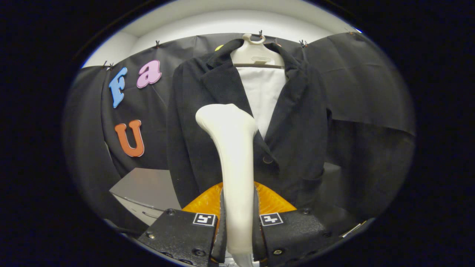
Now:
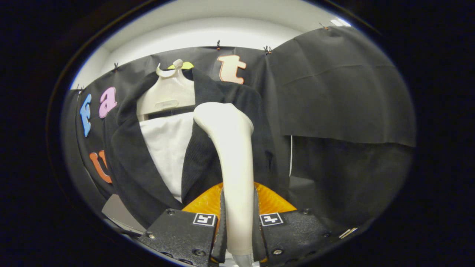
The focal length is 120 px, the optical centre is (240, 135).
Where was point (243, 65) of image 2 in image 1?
hidden
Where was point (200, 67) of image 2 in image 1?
hidden
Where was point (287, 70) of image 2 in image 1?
[323, 62]
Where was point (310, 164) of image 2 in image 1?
[339, 148]
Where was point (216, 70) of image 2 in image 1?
hidden
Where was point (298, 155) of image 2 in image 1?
[330, 139]
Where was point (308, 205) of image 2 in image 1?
[332, 190]
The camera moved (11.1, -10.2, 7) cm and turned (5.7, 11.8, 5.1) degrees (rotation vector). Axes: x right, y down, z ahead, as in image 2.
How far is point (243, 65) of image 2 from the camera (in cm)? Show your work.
Same point in image 1: hidden, so can't triangulate
Estimated depth ≈ 65.1 cm
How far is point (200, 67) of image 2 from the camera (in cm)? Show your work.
Same point in image 1: hidden, so can't triangulate
Estimated depth ≈ 55.7 cm
